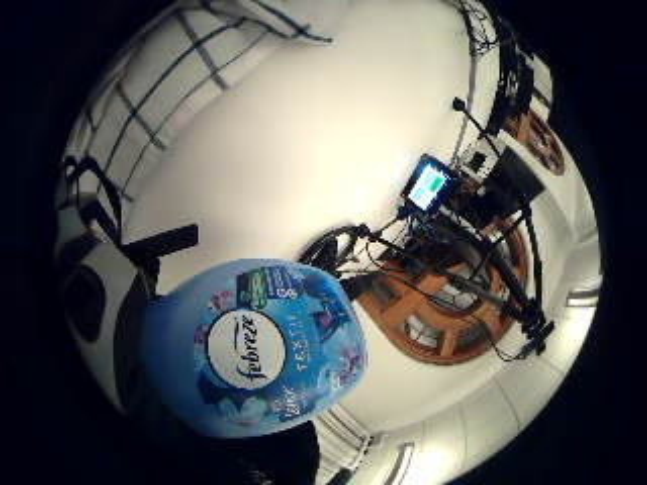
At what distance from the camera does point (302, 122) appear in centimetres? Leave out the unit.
12.1

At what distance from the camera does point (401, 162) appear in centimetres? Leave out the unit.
26.9

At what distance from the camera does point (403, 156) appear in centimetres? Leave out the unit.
25.9

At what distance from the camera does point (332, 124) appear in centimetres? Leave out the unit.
14.0

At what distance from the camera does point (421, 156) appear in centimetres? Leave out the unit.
30.4

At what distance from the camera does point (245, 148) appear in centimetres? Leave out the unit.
10.9

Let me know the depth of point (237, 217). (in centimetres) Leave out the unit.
14.6

